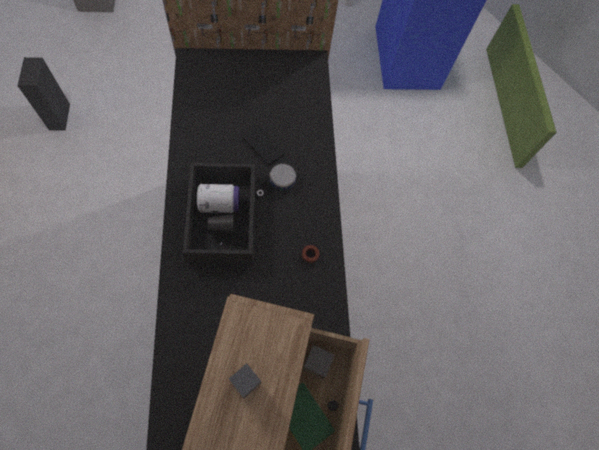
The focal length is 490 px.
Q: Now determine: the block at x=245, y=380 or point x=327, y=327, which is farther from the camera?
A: point x=327, y=327
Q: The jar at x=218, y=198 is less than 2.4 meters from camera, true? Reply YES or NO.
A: YES
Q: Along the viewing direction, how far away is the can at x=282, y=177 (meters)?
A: 1.57
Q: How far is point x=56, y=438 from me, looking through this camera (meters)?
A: 2.11
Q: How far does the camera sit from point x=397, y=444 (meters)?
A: 2.19
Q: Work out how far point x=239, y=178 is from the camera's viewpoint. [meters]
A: 1.59
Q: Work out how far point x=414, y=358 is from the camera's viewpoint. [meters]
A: 2.34
